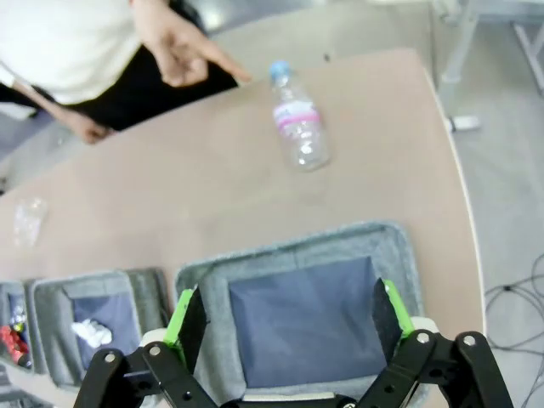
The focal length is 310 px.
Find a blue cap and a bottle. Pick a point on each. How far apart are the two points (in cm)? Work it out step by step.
Blue cap: pixel (280, 68), depth ~ 43.5 cm
Bottle: pixel (297, 119), depth ~ 40.4 cm
Offset across the image ~ 9.4 cm
Depth offset = 43.5 - 40.4 = 3.1 cm
Distance = sqrt(offset across the image**2 + depth offset**2) = sqrt(9.4**2 + 3.1**2) = 9.9 cm
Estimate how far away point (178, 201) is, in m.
0.49
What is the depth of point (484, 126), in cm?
113.2
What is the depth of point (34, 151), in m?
2.29
